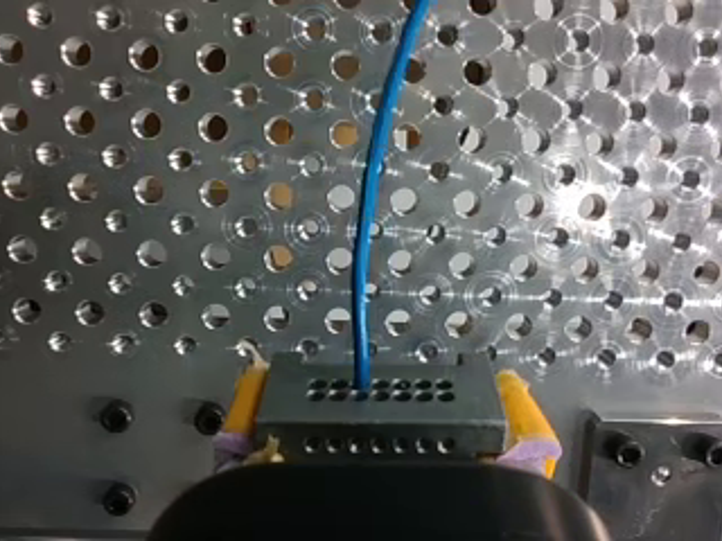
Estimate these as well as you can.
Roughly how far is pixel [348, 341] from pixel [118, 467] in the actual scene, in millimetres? 89
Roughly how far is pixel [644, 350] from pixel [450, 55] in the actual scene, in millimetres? 116
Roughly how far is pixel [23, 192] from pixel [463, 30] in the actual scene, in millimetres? 143
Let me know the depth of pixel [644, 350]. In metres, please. 0.226
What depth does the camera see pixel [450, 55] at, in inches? 8.2
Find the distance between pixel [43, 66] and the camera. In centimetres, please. 20.6
